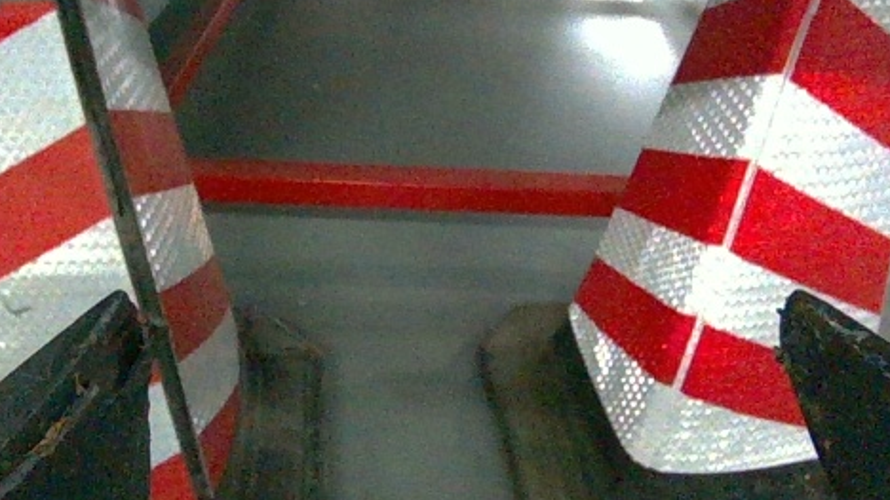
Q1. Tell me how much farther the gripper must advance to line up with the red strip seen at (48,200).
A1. Approximately 30.1 cm

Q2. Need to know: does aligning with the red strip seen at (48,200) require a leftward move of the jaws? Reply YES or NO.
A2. YES

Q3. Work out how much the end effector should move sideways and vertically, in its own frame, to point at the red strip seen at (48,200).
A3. Left: 21.3 cm, down: 18.4 cm

